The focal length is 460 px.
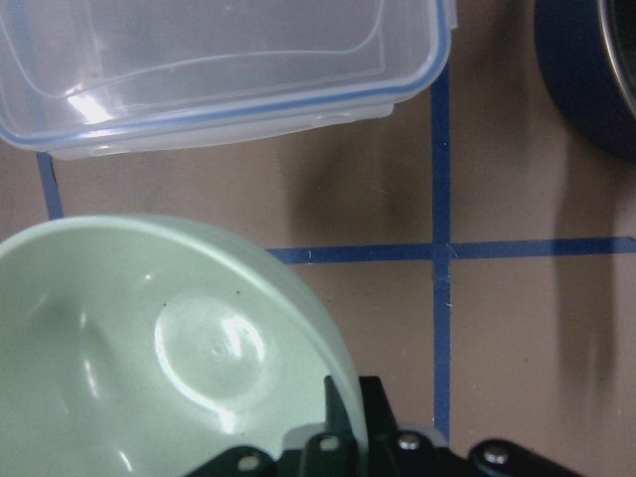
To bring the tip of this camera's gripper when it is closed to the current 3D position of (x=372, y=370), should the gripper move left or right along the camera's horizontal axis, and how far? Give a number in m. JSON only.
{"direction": "right", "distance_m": 0.021}

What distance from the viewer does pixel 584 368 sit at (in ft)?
0.923

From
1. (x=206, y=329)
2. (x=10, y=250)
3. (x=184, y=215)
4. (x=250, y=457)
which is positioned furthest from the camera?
(x=184, y=215)

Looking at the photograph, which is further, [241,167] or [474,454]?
[241,167]

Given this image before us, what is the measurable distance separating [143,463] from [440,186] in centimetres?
20.1

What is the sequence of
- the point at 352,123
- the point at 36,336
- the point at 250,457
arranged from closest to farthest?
the point at 250,457 → the point at 36,336 → the point at 352,123

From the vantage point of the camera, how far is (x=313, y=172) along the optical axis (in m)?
0.270

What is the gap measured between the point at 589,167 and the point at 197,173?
0.734 feet

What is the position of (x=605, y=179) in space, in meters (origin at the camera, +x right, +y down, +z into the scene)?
(0.158, -0.033, 0.255)

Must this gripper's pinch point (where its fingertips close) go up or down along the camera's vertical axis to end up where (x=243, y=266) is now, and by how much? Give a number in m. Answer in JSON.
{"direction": "up", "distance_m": 0.050}

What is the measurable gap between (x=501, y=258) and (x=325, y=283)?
0.105 m

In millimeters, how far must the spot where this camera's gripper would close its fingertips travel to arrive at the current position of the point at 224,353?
57

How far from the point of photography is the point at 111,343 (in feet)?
0.583

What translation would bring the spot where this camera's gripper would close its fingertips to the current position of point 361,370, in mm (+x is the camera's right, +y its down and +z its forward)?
(14, 26, 134)

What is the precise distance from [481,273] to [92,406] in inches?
8.33

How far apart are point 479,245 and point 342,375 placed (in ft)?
0.566

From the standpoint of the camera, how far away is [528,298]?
0.275 meters

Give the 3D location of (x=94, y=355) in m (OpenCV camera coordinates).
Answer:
(-0.085, 0.044, 0.175)

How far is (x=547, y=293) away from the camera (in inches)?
10.76

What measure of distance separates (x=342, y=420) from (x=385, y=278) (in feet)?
0.520

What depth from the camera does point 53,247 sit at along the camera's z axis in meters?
0.140

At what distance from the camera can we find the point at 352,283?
282 millimetres

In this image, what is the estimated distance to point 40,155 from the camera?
0.284 metres

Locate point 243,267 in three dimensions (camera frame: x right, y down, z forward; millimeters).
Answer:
(-21, 8, 128)

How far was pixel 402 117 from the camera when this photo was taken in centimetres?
25.9

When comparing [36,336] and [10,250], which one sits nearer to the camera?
[10,250]

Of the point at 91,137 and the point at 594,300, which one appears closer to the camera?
the point at 91,137
